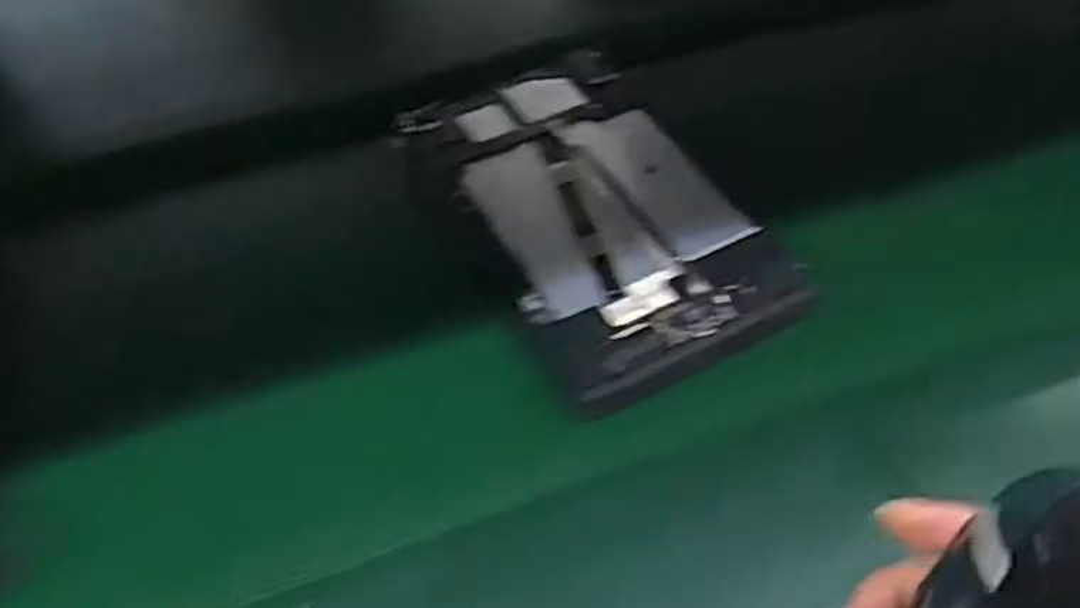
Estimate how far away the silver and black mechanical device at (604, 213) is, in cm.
52.9
